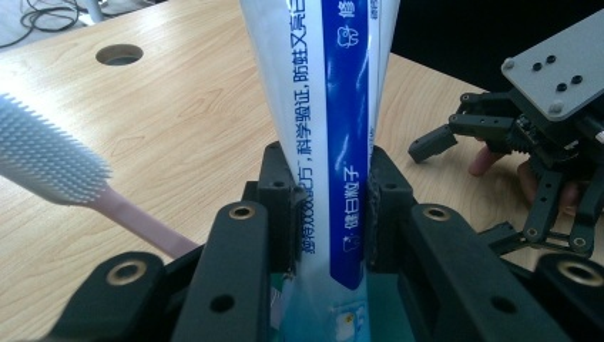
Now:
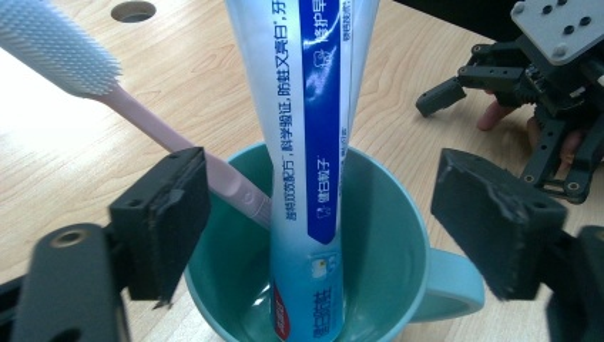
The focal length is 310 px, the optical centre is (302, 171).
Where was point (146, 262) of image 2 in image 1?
on the gripper
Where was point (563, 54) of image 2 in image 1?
[559, 111]
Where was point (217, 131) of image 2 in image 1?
[204, 180]
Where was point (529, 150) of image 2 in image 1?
[522, 196]
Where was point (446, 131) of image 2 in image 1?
[440, 177]
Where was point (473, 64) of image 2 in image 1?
[463, 112]
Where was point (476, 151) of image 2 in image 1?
[471, 199]
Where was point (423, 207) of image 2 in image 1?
hidden
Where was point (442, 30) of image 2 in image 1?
[427, 76]
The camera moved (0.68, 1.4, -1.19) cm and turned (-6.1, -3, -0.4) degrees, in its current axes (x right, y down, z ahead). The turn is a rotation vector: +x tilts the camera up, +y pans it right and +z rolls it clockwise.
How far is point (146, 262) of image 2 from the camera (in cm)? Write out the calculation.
Same point in image 1: it moves with the camera, so can't triangulate
Estimated depth ≈ 6.7 cm
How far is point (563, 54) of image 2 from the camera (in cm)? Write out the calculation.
Same point in image 1: (559, 111)
Lens distortion: small
Without the rotation = (559, 111) rotated by (6.1, 3, 0.4) degrees = (596, 74)
Parallax in x = 596 - 563 = 33 px
Pixels from centre = 596 - 302 = 294 px
Depth = (focal length × move right - pixels from centre × move ahead) / parallax = (310 × 0.68 - 294 × (-1.19)) / 33 = (210.8 - (-349.86)) / 33 = 560.66 / 33 = 17.0 cm
